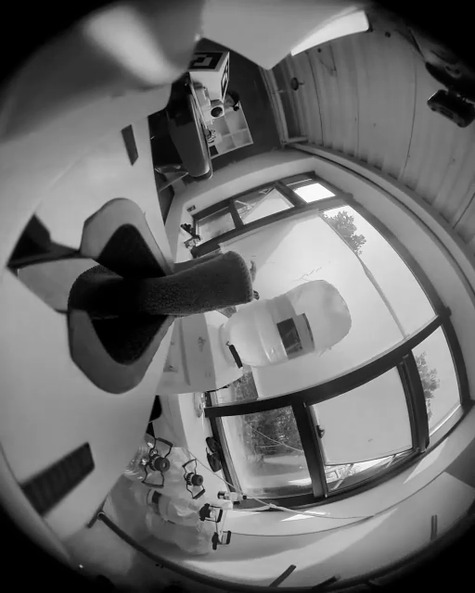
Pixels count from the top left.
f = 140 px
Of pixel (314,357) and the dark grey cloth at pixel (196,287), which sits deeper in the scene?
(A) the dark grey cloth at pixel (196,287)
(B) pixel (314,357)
(B)
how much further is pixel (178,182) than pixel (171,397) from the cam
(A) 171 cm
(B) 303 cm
(A)
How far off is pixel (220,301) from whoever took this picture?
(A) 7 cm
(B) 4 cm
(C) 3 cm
(A)
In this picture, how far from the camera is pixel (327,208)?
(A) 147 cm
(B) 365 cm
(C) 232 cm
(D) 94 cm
(A)
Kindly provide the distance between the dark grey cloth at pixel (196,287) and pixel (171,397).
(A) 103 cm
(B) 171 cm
(A)
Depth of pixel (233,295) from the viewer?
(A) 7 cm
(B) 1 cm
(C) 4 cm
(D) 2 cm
(A)
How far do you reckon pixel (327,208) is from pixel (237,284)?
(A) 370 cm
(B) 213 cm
(B)
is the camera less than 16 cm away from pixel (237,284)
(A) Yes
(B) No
(A)
